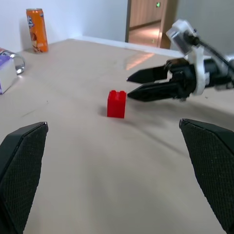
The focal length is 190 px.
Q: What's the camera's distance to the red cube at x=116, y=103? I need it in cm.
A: 31.7 centimetres
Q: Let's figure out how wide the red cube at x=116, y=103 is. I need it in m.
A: 0.031 metres
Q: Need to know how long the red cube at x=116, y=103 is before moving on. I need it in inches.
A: 1.8 inches
